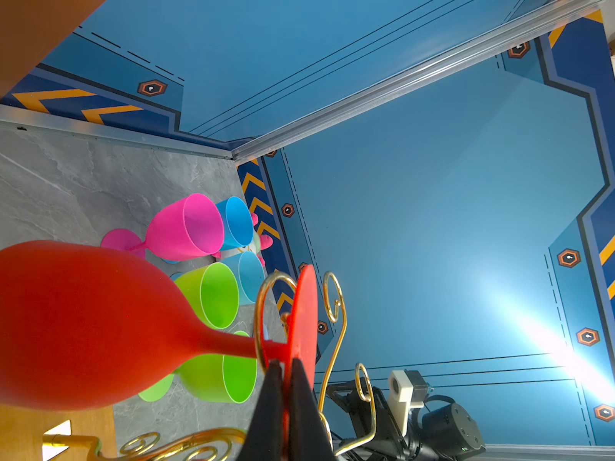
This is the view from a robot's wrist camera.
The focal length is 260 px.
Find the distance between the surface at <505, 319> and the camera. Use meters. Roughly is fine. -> About 0.76 m from the camera.
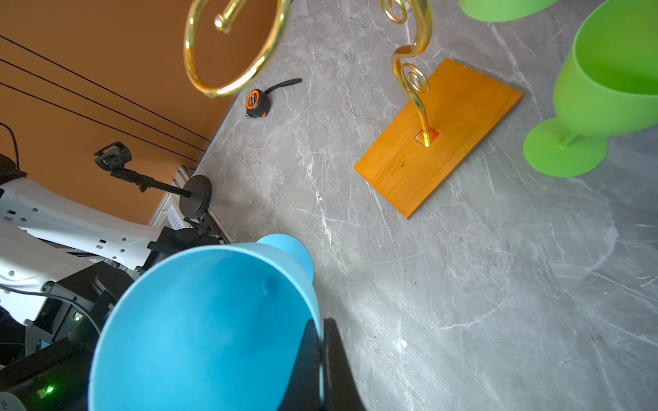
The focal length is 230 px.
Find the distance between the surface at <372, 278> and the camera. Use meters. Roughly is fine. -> About 0.36 m from the camera.
